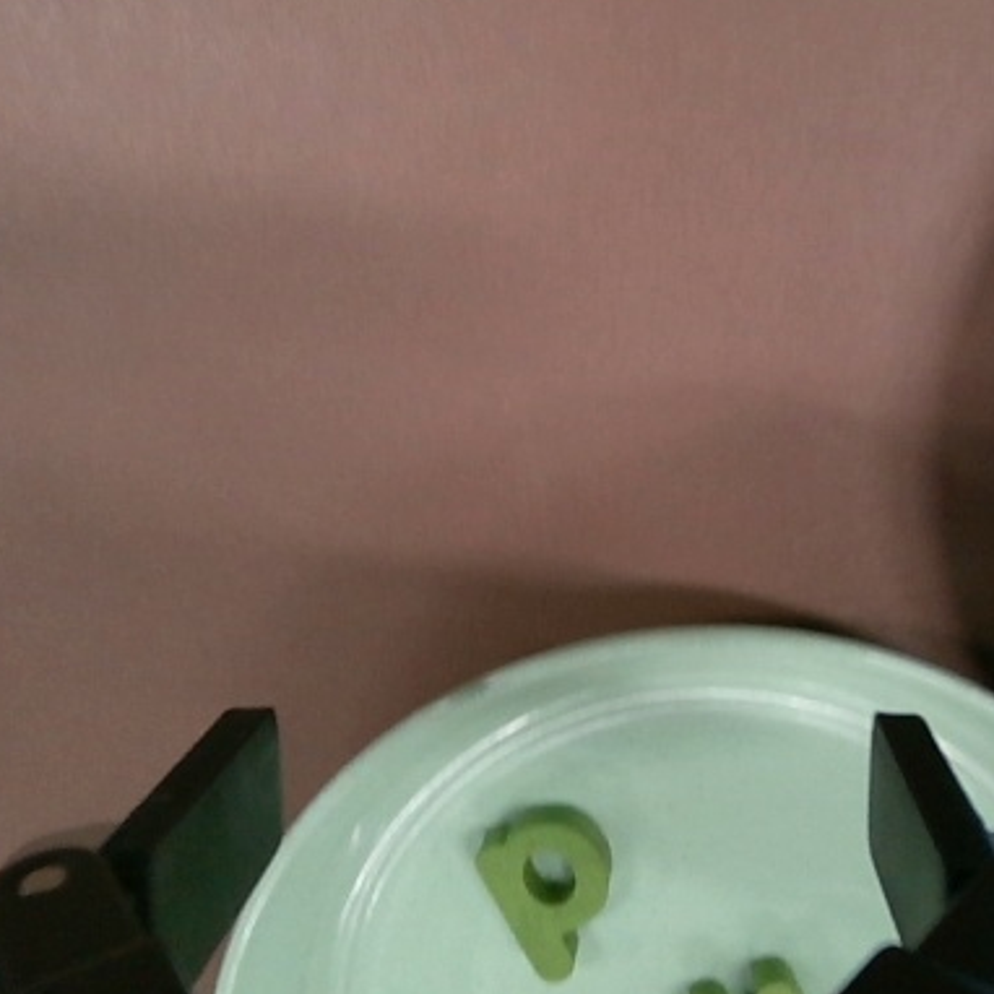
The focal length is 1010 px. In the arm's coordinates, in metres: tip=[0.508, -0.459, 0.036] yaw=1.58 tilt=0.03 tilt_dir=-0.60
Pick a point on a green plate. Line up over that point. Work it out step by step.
Green plate: pixel (709, 742)
Spot straight below the gripper: (586, 694)
Error right in the picture ≈ 0.024 m
Error up in the picture ≈ -0.014 m
Picture right, in the arm's axes = (cos(yaw), sin(yaw)) = (cos(1.58), sin(1.58)) = (-0.009, 1.000)
Picture up, in the arm's axes = (-sin(yaw), cos(yaw)) = (-1.000, -0.009)
Move = error right · picture right + error up · picture up = 0.024 · (-0.009, 1.000) + (-0.014) · (-1.000, -0.009) = (0.014, 0.024) m
Target = tip + move = (0.508, -0.459) + (0.014, 0.024) = (0.522, -0.435) m
Distance to move = √(0.014² + 0.024²) = 0.028 m
Lined up already (within 0.02 m)? 0.028 ≥ 0.02, so no
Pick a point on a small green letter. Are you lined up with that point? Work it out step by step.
Small green letter: pixel (545, 859)
Spot straight below the gripper: (586, 694)
Error right in the picture ≈ -0.010 m
Error up in the picture ≈ -0.040 m
Picture right, in the arm's axes = (cos(yaw), sin(yaw)) = (cos(1.58), sin(1.58)) = (-0.009, 1.000)
Picture up, in the arm's axes = (-sin(yaw), cos(yaw)) = (-1.000, -0.009)
Move = error right · picture right + error up · picture up = -0.010 · (-0.009, 1.000) + (-0.040) · (-1.000, -0.009) = (0.040, -0.010) m
Target = tip + move = (0.508, -0.459) + (0.040, -0.010) = (0.548, -0.469) m
Distance to move = √(0.040² + (-0.010)²) = 0.041 m
Lined up (within 0.02 m)? 0.041 ≥ 0.02, so no
